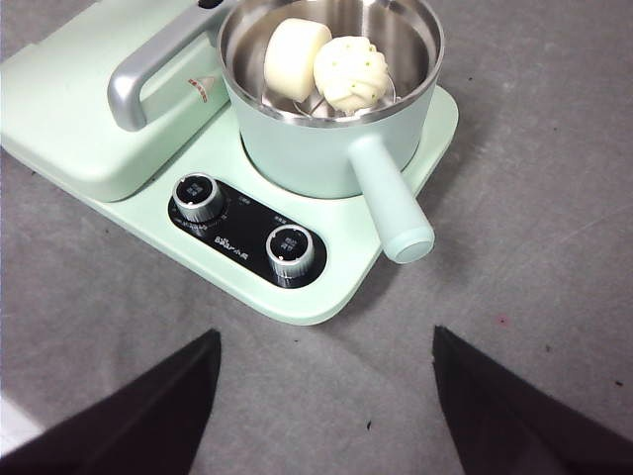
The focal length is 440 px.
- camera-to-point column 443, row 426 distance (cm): 32.0
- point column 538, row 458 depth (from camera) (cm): 7.1
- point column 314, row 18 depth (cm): 35.5
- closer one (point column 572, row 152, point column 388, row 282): point column 388, row 282
